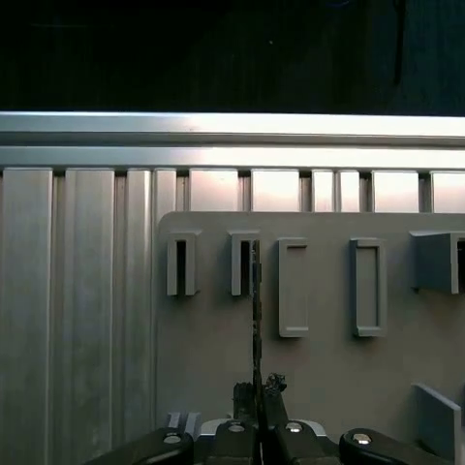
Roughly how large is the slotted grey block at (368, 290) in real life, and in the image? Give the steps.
Real size ~ 5.8 cm
Edges: (368, 238), (369, 336)
Size in pixels = sqrt((369 - 368)**2 + (336 - 238)**2) = 98 px
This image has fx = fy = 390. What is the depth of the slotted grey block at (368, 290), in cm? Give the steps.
Distance from the camera = focal length * real size / size in pixels = 390 * 5.8 / 98 = 23.1 cm
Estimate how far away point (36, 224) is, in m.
0.240
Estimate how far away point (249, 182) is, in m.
0.249
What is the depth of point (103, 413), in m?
0.237
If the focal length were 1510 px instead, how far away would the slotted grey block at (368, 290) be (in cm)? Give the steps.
Distance from the camera = focal length * real size / size in pixels = 1510 * 5.8 / 98 = 89.4 cm
